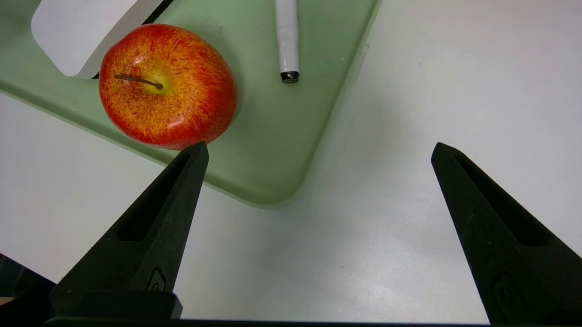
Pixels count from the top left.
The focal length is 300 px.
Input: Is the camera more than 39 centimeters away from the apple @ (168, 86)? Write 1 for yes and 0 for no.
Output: 0
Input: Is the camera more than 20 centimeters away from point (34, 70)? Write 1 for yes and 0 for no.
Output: 1
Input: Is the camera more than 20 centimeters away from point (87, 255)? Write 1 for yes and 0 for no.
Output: 0
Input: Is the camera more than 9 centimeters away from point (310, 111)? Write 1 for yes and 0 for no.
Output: 1
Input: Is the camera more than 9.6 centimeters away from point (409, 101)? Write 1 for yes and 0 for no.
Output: 1
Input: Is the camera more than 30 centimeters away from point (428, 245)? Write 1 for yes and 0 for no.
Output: 0
